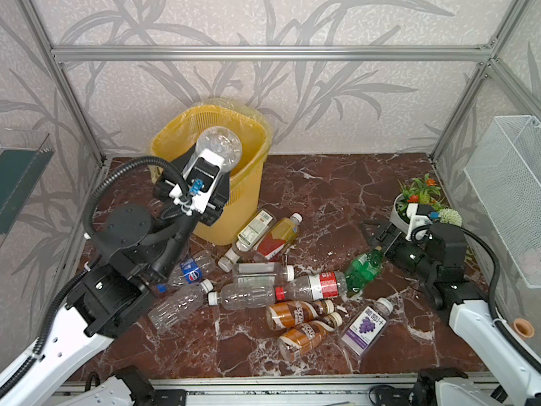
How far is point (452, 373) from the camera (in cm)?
66.7
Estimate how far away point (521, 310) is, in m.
0.893
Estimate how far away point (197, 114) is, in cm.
94.4
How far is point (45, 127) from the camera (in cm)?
97.6
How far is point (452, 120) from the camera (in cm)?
113.4
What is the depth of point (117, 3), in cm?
87.5
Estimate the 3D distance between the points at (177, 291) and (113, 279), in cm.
45.8
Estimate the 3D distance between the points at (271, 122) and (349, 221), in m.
0.403
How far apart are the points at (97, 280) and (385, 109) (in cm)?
100.0
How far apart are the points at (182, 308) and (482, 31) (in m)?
1.045
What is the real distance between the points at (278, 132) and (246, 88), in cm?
20.1
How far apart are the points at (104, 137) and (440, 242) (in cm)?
105.1
